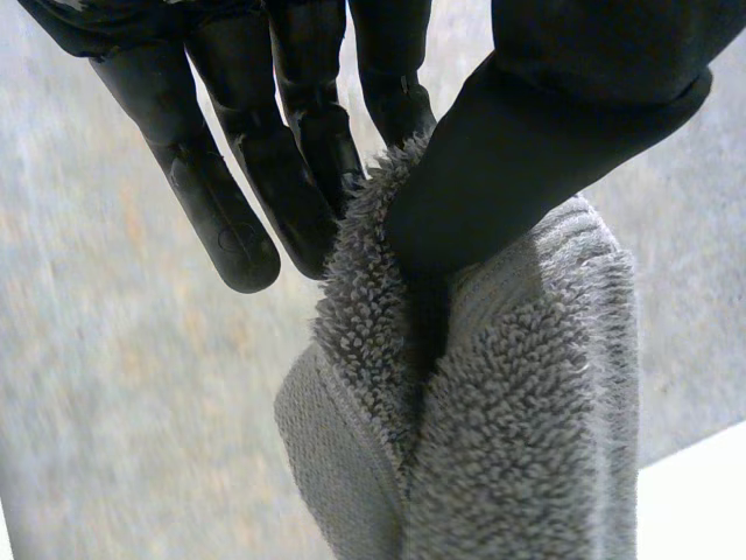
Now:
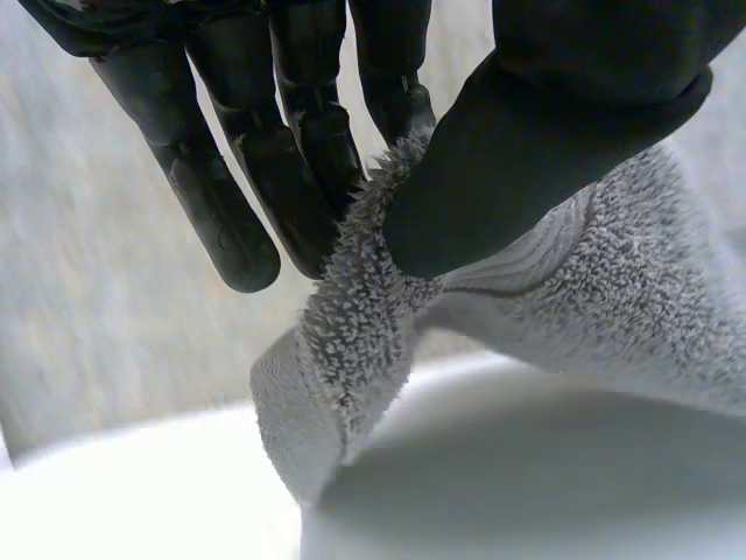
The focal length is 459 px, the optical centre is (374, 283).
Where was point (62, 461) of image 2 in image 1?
out of view
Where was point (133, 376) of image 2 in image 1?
out of view
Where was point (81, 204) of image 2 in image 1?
[122, 478]
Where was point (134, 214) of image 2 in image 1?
[169, 476]
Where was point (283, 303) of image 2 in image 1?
[307, 532]
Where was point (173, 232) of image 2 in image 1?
[203, 486]
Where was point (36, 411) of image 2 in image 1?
out of view
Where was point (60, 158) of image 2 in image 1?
[104, 441]
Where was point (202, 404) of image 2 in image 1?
out of view
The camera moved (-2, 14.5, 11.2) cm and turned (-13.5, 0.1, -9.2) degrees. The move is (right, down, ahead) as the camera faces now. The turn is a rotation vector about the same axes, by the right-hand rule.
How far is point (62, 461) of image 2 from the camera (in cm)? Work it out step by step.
In image 1: out of view, so can't triangulate
Depth ~ 50.0 cm
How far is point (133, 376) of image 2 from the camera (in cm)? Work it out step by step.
In image 1: out of view, so can't triangulate
Depth ~ 55.3 cm
